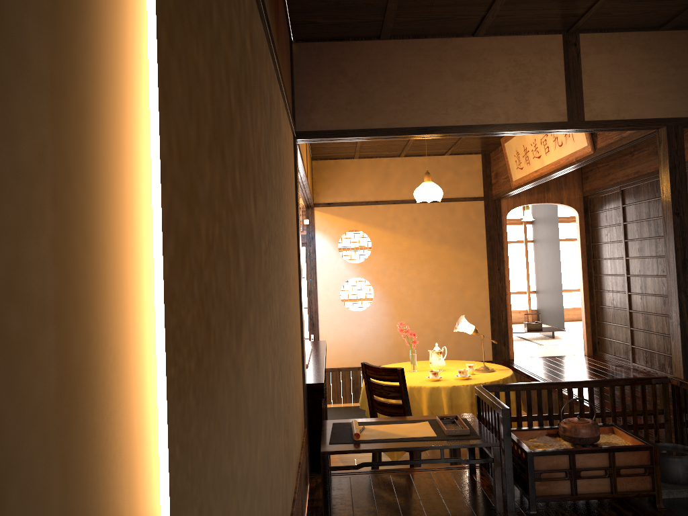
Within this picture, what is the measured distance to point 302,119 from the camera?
141 inches

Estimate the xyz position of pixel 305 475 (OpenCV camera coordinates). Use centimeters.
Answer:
(-20, 121, 308)

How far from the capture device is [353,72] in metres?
3.60

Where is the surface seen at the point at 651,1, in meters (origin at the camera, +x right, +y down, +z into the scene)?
(1.68, -1.31, 3.26)

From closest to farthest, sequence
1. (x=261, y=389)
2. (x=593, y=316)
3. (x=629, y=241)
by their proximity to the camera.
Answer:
(x=261, y=389) < (x=629, y=241) < (x=593, y=316)

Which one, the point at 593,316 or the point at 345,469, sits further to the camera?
the point at 593,316

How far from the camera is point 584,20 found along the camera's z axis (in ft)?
11.3

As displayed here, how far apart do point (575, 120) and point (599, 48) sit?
480 millimetres

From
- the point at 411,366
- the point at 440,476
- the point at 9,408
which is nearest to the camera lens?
the point at 9,408

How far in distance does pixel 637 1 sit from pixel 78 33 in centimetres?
342

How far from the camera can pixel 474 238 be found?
24.6 ft

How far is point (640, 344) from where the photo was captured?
633cm

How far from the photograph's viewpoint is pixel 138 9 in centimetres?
82

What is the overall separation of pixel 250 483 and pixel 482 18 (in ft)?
9.71

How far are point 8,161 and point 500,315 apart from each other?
7.39 m

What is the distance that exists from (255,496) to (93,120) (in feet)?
3.16

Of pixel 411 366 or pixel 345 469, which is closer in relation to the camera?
pixel 345 469

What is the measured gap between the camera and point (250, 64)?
5.07ft

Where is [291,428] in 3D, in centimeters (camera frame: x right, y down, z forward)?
(-21, 76, 241)

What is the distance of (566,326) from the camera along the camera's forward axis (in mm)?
10912

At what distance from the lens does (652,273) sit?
19.8 ft

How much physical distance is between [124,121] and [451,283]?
694 centimetres

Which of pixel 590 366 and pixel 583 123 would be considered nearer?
pixel 583 123
